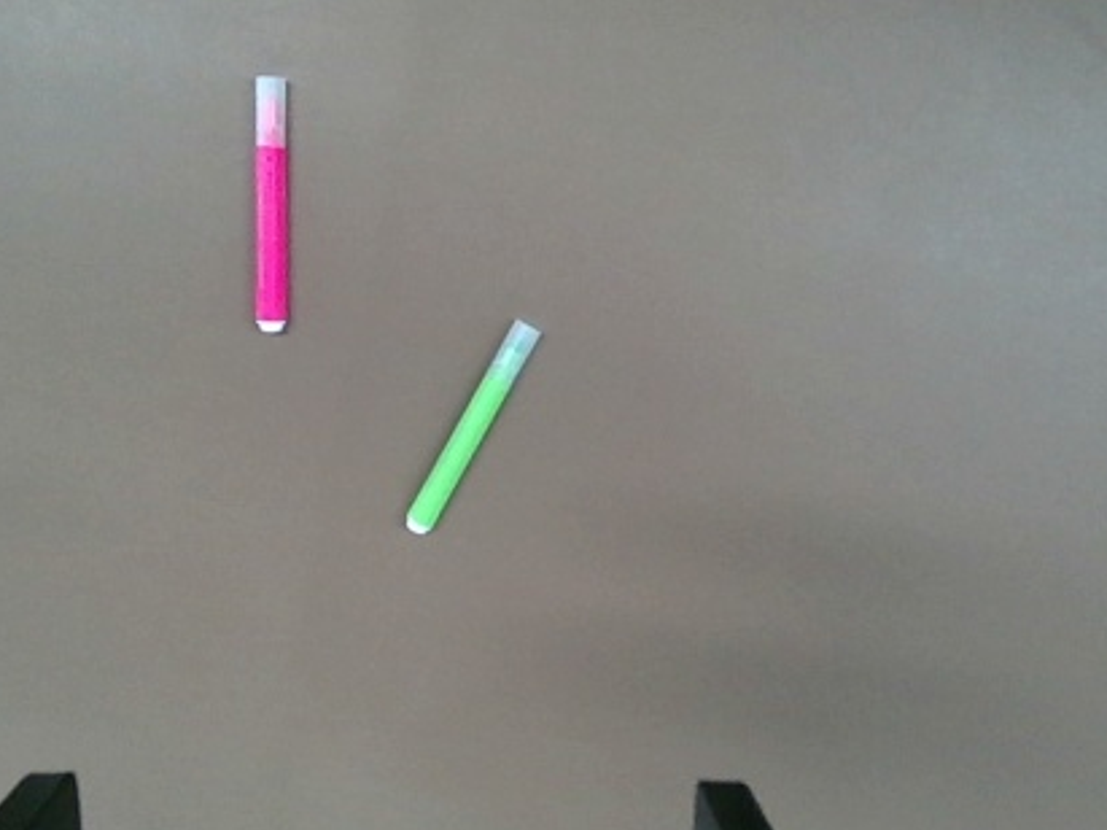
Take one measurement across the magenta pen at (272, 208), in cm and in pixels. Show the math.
Physical size: about 13.4 cm
Edges: (272, 76), (272, 332)
Size in the image = 332 - 76 = 256 px
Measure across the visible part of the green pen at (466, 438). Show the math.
Physical size: about 13.2 cm
Edges: (414, 531), (529, 327)
Size in the image = sqrt((529 - 414)^2 + (531 - 327)^2) = 234 px
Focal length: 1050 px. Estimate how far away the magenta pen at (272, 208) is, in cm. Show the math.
Distance from the camera = focal length * physical size / size in the image = 1050 * 13.4 / 256 = 55.0 cm
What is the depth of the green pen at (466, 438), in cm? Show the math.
Distance from the camera = focal length * physical size / size in the image = 1050 * 13.2 / 234 = 59.2 cm
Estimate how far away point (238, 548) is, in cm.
60.1
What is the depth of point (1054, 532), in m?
0.601
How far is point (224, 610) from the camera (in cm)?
60.9
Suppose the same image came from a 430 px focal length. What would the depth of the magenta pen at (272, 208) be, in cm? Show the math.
Distance from the camera = focal length * physical size / size in the image = 430 * 13.4 / 256 = 22.5 cm
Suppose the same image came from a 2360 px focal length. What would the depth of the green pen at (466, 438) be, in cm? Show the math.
Distance from the camera = focal length * physical size / size in the image = 2360 * 13.2 / 234 = 133.1 cm
